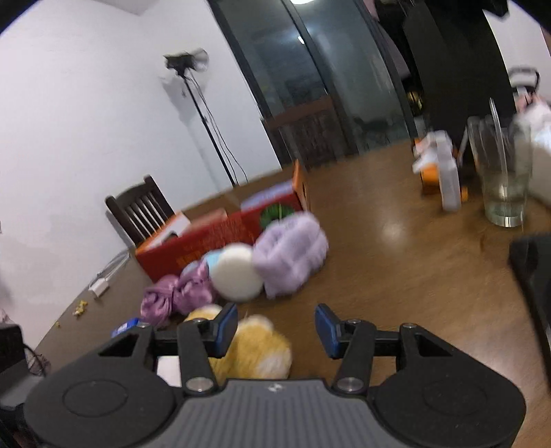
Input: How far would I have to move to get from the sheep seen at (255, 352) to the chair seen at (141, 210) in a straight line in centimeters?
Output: 118.5 cm
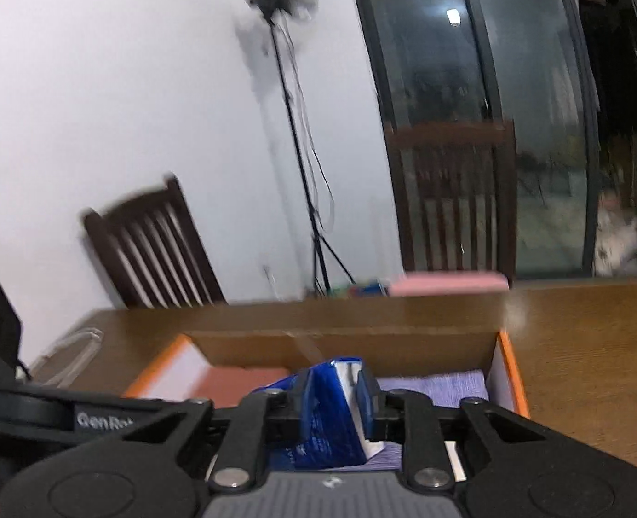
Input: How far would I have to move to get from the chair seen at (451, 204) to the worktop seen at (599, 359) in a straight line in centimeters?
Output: 102.7 cm
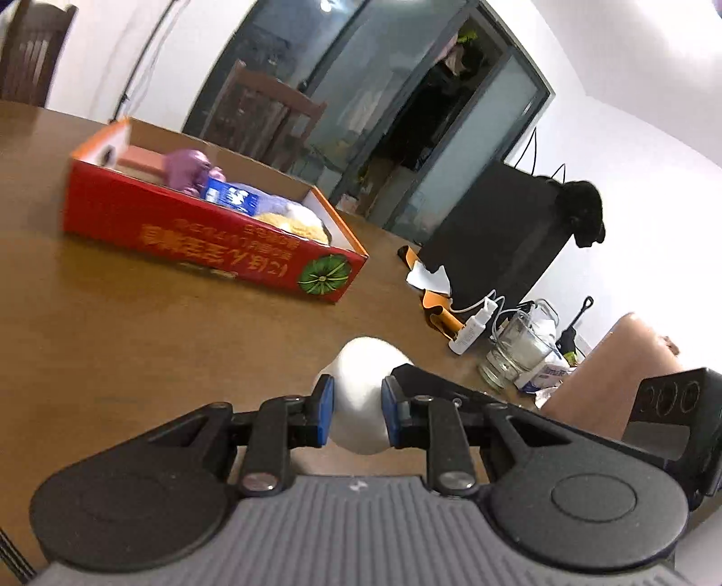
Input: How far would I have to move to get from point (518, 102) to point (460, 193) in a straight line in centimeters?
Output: 102.1 cm
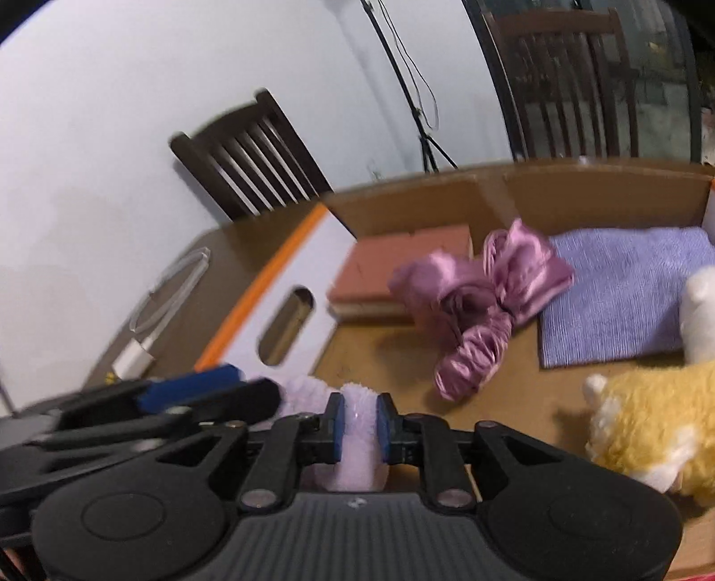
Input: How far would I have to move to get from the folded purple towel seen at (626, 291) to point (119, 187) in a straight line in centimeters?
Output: 79.9 cm
